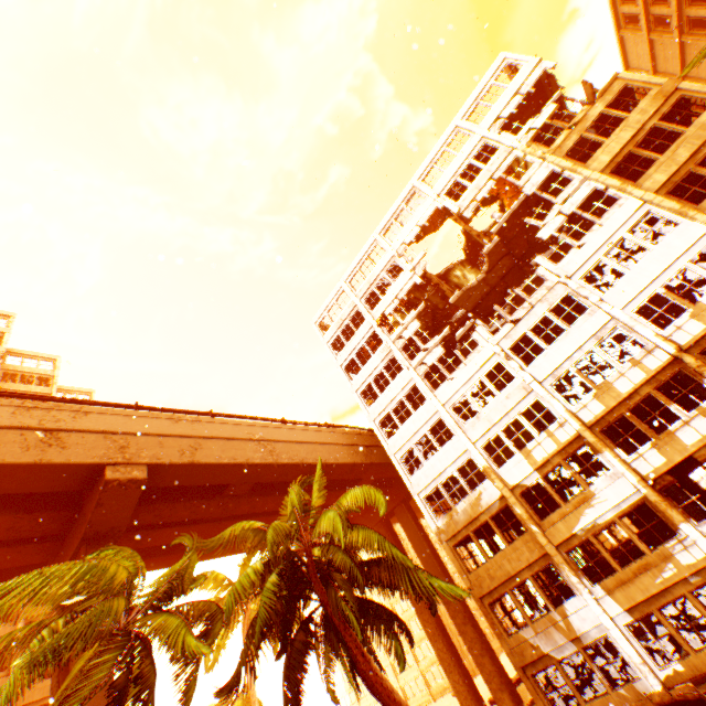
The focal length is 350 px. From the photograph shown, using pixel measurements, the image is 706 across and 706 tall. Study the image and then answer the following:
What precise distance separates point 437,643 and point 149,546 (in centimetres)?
2278

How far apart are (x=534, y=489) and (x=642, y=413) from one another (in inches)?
326

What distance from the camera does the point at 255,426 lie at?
73.3ft

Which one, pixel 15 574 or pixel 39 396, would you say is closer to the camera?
pixel 39 396

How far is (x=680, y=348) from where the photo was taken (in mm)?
15094

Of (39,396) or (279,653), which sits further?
(39,396)

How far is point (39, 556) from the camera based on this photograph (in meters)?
17.7

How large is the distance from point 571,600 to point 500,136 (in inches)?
1053

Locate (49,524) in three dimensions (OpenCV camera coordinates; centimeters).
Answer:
(-1417, 800, 1645)

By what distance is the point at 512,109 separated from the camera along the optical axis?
23625mm

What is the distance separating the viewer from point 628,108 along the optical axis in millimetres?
20766

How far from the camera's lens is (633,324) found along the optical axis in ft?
53.3

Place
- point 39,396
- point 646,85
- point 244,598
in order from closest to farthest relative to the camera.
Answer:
point 244,598 → point 39,396 → point 646,85

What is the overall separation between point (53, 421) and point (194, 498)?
8555mm

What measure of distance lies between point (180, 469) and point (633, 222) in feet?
84.5

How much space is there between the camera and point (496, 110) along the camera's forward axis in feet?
79.6

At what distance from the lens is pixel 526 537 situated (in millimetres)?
17656

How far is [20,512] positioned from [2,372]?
33.9 m

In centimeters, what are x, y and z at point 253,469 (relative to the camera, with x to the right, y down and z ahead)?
(-591, 689, 2091)

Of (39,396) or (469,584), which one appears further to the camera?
(469,584)

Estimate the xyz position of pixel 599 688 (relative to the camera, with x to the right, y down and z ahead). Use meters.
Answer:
(11.85, 16.15, 16.97)

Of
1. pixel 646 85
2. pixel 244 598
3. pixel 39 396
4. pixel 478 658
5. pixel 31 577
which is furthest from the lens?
pixel 478 658

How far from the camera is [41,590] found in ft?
23.5
